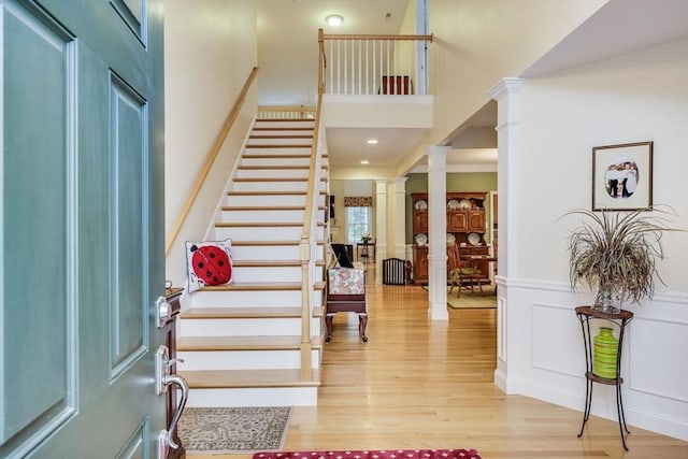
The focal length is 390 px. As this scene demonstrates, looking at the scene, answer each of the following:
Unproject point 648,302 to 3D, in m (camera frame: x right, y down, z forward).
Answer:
(1.96, 0.47, 2.49)

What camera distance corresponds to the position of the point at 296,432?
2.42 m

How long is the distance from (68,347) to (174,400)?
52.2 inches

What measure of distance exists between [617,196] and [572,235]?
1.24 ft

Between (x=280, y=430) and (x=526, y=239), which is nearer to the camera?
(x=280, y=430)

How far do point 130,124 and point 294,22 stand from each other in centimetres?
773

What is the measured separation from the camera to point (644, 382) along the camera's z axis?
250 centimetres

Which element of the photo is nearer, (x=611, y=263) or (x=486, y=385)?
(x=611, y=263)

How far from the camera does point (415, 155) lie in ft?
20.7

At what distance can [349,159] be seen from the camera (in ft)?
25.0

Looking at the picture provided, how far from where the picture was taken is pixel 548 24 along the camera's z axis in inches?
97.1

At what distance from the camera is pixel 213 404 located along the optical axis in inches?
108

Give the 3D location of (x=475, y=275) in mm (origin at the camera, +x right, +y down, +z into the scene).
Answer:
(2441, 857, 7176)

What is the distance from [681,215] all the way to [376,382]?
2.39m

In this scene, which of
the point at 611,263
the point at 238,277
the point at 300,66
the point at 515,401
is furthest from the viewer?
the point at 300,66

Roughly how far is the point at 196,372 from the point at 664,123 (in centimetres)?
360

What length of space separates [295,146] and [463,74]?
2.47 meters

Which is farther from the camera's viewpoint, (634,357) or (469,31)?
(469,31)

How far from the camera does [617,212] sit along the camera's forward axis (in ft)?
8.61

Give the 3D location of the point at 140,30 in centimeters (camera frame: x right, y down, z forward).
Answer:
(-43, -42, 82)

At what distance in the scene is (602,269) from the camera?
2.36m

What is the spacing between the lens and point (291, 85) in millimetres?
10281

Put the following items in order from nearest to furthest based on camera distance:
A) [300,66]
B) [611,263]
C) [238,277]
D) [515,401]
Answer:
[611,263], [515,401], [238,277], [300,66]
